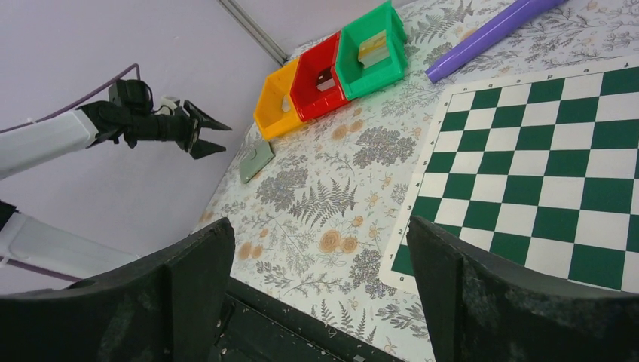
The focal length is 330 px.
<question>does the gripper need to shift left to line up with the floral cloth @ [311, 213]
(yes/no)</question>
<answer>yes</answer>
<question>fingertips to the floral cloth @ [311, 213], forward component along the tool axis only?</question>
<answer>255 mm</answer>
